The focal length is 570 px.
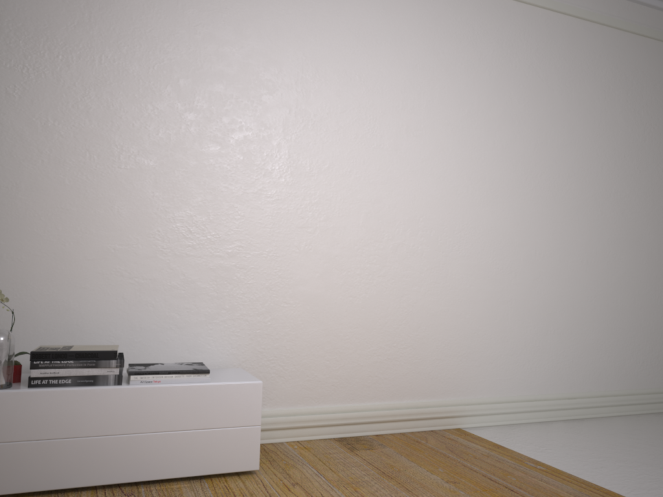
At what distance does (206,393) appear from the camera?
8.31ft

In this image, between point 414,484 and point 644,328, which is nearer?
point 414,484

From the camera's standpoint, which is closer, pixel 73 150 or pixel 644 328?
pixel 73 150

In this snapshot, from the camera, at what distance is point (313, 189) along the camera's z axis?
3340 mm

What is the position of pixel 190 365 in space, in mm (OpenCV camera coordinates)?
(-774, 549, 2712)

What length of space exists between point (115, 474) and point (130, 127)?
1677 millimetres

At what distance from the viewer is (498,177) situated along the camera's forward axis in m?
3.87

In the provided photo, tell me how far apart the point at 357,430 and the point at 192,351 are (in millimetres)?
1067

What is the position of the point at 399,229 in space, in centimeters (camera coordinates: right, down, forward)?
(28, -12, 355)

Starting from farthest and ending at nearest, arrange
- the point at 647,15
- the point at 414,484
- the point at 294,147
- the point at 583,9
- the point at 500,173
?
1. the point at 647,15
2. the point at 583,9
3. the point at 500,173
4. the point at 294,147
5. the point at 414,484

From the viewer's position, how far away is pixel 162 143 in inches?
119

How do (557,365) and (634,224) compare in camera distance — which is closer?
(557,365)

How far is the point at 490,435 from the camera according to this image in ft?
11.6

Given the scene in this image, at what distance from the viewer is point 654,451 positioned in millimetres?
3268

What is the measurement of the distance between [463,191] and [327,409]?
163 centimetres

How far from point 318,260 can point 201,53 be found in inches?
51.5

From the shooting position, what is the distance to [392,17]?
361cm

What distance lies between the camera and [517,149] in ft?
13.0

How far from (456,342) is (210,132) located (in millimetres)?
1971

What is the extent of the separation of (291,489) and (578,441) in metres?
1.90

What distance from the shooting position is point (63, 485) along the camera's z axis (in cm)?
230

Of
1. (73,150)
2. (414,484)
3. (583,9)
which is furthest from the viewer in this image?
(583,9)

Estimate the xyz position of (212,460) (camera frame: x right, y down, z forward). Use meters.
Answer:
(-0.62, 0.93, 2.53)
